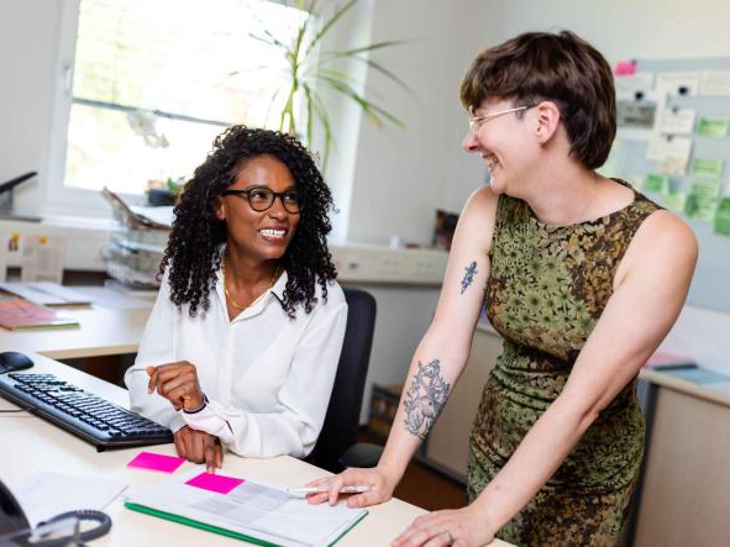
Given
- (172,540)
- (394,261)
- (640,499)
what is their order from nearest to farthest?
(172,540)
(640,499)
(394,261)

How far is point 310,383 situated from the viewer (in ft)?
5.65

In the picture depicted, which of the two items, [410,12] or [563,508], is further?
[410,12]

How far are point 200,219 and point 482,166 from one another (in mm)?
2243

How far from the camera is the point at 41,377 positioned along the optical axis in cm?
174

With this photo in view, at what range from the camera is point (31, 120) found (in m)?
2.91

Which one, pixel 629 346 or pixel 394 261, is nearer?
pixel 629 346

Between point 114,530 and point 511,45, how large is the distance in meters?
0.99

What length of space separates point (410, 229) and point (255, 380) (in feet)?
7.55

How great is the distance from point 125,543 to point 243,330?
0.71 meters

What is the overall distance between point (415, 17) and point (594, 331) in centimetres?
273

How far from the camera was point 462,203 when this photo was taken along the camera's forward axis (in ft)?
13.2

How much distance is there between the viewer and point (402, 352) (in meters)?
4.00

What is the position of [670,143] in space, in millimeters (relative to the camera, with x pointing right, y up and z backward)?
(1156, 492, -3126)

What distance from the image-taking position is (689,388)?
2.64m

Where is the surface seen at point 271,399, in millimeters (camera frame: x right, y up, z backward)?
(-201, -270, -1770)

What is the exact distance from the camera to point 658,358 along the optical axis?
296cm

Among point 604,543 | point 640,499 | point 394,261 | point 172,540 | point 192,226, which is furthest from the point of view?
point 394,261

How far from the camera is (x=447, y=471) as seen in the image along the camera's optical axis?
3.49 meters

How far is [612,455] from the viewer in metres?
1.54

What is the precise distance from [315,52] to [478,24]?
83cm

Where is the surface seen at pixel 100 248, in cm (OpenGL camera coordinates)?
(-95, 9, -297)

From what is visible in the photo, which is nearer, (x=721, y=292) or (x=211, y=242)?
(x=211, y=242)
